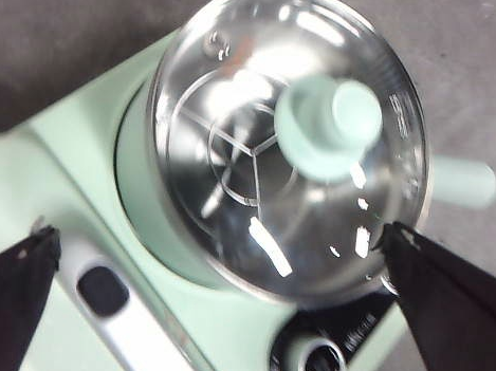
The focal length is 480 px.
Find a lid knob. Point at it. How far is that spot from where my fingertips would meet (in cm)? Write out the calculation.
Where the fingertips would meet: at (226, 239), depth ≈ 12.3 cm
Lid knob: at (330, 127), depth ≈ 20.3 cm
Forward = object depth − fingertip depth = 20.3 − 12.3 = 8.0 cm
Right of the fingertips ≈ 4.5 cm
Down from the fingertips ≈ -2.8 cm
Distance = √(forward² + right² + down²) = √(8.0² + 4.5² + (-2.8)²) = 9.6 cm
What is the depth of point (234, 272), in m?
0.21
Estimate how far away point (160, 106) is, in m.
0.22
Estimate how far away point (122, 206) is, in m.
0.28
